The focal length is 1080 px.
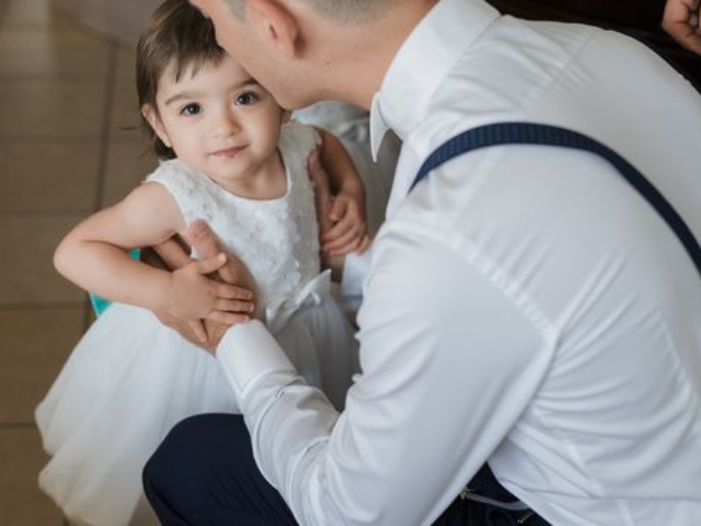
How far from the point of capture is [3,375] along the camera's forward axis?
2.24m

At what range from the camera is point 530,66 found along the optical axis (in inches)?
41.6

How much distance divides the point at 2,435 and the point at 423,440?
1.30 m

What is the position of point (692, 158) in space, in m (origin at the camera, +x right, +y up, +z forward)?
(0.34, 0.10, 1.10)

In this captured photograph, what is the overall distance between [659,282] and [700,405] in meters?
0.14

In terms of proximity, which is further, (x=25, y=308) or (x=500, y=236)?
(x=25, y=308)

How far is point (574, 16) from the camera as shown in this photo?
234 cm

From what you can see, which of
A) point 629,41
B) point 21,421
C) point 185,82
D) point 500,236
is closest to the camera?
point 500,236

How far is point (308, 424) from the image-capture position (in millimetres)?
1245

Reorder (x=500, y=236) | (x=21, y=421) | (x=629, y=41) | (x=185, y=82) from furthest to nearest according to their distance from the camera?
(x=21, y=421)
(x=185, y=82)
(x=629, y=41)
(x=500, y=236)

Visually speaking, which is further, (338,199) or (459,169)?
(338,199)

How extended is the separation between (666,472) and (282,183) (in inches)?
30.4

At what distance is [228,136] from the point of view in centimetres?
151

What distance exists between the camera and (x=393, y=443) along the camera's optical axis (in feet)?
3.43

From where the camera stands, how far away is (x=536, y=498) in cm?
120

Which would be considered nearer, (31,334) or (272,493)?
(272,493)

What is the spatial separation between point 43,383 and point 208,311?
0.88m

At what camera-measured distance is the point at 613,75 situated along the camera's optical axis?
110cm

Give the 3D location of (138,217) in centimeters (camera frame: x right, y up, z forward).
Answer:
(-30, 6, 154)

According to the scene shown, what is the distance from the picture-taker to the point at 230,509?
4.46 ft

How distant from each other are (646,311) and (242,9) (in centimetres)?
51

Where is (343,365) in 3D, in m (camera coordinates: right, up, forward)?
(-0.01, -0.16, 1.72)

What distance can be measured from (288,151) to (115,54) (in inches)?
83.6
